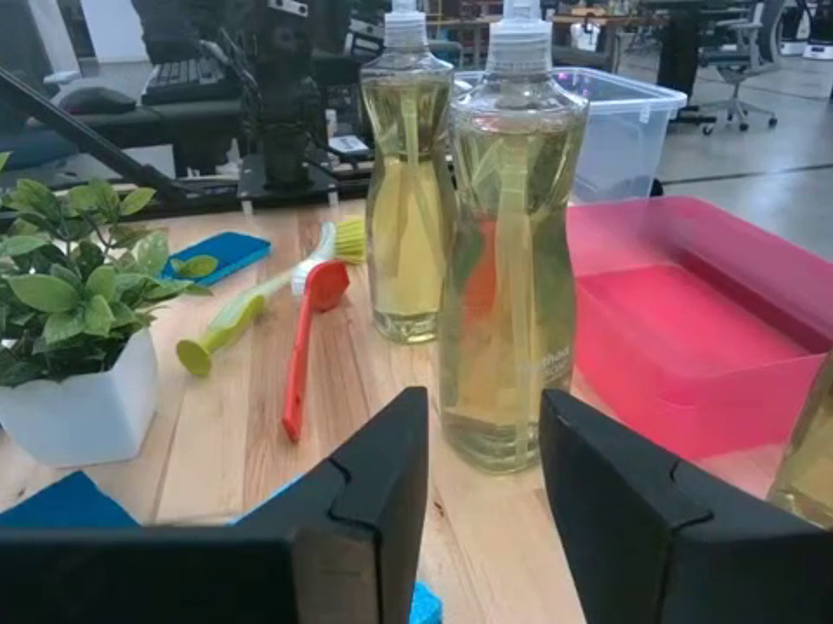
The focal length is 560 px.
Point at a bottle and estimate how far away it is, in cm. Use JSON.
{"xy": [518, 118], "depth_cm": 23.3}
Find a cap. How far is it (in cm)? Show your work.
Location: (521, 32)
Endpoints: (491, 36), (550, 36)
Apparent size = 550 − 491 = 59 px
Physical size ≈ 2.5 cm
Distance from the camera = focal length × physical size ÷ apparent size = 560 × 2.5 ÷ 59 = 23.7 cm
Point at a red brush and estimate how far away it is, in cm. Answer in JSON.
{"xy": [328, 278], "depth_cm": 49.1}
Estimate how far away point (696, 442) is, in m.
0.325
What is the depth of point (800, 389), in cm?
31.8
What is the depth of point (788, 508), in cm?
28.3
